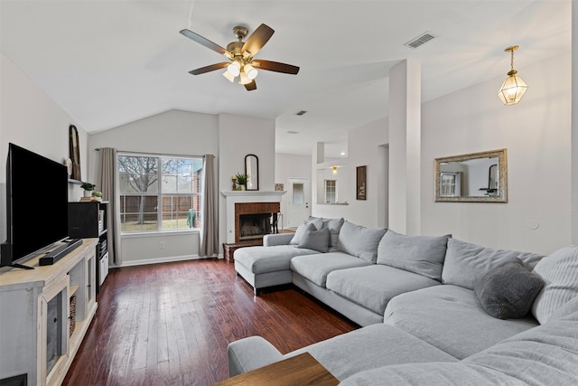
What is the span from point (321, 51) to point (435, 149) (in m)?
2.91

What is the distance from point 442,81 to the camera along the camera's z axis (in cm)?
408

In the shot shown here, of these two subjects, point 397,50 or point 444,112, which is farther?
point 444,112

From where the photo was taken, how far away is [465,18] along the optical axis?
2.56m

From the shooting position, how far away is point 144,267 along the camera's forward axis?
488 cm

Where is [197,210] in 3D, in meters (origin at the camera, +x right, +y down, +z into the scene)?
(-1.90, 0.36, 5.72)

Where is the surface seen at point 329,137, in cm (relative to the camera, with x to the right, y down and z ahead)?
(113, -155, 777)

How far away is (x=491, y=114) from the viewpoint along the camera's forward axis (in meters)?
4.05

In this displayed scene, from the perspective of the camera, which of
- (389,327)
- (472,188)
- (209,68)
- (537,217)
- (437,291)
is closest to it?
(389,327)

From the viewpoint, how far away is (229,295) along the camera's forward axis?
3488mm

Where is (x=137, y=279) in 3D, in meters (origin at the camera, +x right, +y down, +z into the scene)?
(-2.28, 1.30, 4.14)

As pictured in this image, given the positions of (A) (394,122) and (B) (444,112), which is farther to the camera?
(B) (444,112)

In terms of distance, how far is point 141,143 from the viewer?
5.06 meters

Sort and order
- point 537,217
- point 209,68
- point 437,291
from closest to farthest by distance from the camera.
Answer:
point 437,291
point 209,68
point 537,217

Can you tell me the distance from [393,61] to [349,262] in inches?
98.8

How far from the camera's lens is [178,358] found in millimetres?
2166

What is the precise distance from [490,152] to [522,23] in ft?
6.13

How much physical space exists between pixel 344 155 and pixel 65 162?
8.79 m

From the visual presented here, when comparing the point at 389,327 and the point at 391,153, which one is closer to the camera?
the point at 389,327

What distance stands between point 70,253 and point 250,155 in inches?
153

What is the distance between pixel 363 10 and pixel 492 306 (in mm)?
2488

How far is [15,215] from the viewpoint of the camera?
5.61 feet

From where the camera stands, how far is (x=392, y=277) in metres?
2.56
